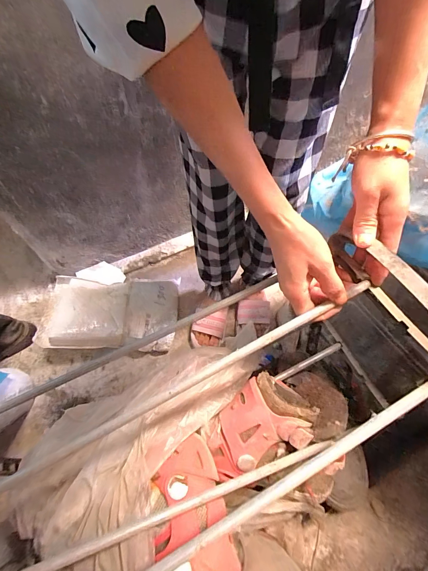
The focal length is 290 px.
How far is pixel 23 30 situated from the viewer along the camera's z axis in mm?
502

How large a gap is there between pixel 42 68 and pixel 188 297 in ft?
2.10

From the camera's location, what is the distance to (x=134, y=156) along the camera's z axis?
2.457 feet

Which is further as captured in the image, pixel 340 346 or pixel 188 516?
pixel 340 346

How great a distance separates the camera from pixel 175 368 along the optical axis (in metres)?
0.41

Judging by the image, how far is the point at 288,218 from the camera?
29.1cm

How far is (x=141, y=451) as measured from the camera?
328 mm

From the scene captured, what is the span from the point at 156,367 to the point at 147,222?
452 mm

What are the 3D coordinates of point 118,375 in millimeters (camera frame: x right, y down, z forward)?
(-275, 257, 841)

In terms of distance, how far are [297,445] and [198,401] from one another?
0.430 feet

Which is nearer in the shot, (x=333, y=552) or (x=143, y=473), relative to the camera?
(x=143, y=473)

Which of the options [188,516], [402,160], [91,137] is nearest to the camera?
[402,160]

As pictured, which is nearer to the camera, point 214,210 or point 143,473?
point 143,473

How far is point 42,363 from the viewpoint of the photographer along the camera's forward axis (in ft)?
2.90

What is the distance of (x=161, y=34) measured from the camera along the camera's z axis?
0.23m

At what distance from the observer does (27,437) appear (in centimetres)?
78.2

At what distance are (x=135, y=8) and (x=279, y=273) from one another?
9.76 inches

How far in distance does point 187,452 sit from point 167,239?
78.9cm

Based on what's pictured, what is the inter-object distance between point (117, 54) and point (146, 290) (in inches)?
26.40

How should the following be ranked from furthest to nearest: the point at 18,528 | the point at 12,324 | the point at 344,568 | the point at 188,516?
the point at 12,324
the point at 344,568
the point at 18,528
the point at 188,516

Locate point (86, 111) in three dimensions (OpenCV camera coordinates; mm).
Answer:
(-274, -374, 630)

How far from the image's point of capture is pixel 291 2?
356mm

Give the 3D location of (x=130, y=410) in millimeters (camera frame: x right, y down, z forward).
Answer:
(-107, 158, 372)
